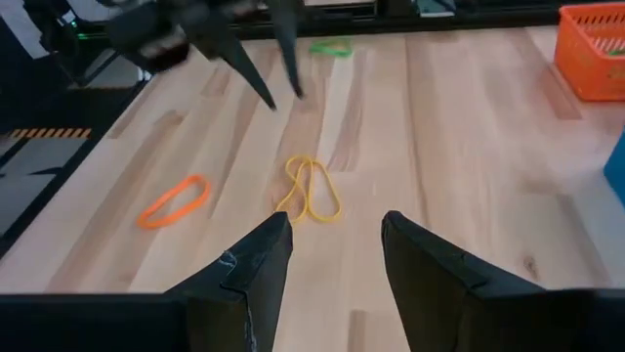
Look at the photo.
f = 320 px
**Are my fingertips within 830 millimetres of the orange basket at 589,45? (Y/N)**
Y

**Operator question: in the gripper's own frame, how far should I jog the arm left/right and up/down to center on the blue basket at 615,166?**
You'd move 9.3 inches right and 1.1 inches down.

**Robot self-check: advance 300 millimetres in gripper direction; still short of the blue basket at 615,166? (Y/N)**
N

